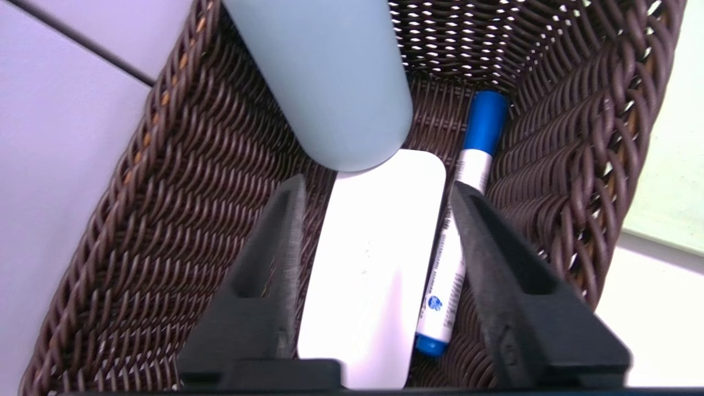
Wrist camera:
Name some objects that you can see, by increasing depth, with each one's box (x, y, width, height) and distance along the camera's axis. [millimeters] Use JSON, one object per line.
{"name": "brown wicker basket", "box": [20, 0, 665, 395], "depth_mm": 141}
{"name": "gray cup", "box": [224, 0, 189, 172], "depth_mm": 157}
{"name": "pale green board", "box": [624, 0, 80, 255], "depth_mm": 190}
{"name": "blue whiteboard marker", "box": [415, 91, 93, 265], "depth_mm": 200}

